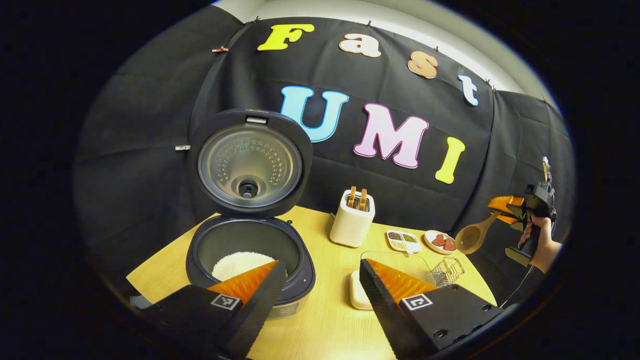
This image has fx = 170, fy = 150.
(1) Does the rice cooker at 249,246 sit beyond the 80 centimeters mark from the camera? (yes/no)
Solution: No
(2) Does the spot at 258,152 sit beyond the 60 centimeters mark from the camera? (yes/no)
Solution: No
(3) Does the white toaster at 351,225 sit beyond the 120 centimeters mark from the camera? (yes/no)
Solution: No
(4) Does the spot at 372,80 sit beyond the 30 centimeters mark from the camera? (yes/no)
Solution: Yes
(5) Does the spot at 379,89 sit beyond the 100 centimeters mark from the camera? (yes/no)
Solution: No
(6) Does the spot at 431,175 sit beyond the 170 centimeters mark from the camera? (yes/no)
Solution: No
